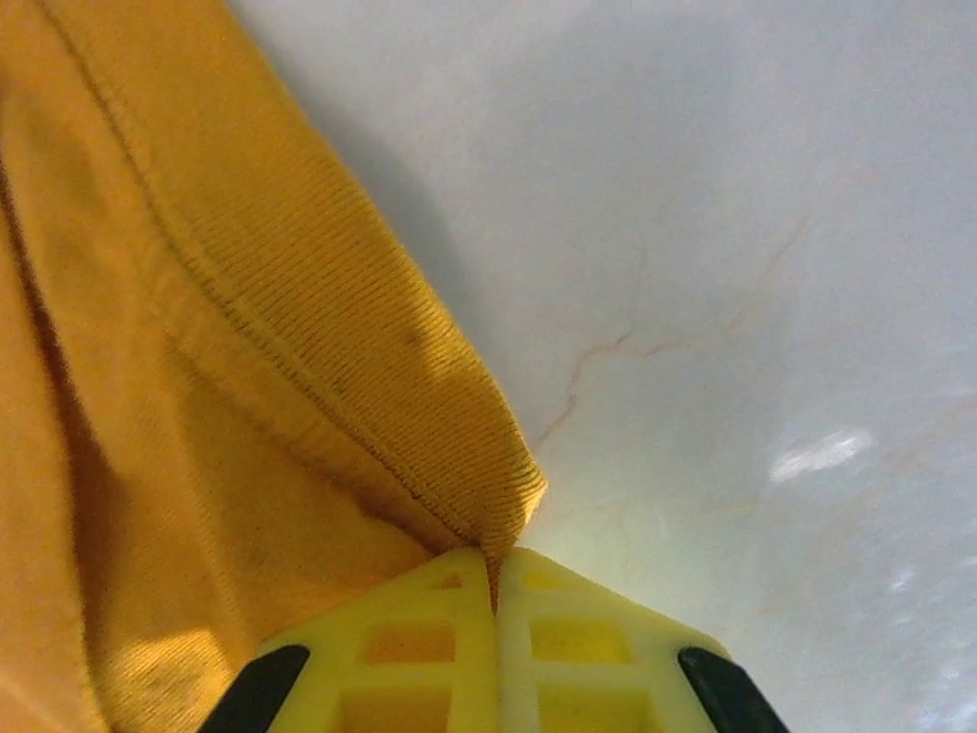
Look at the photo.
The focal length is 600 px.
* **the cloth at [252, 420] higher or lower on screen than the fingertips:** Higher.
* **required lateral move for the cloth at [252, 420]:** Left.
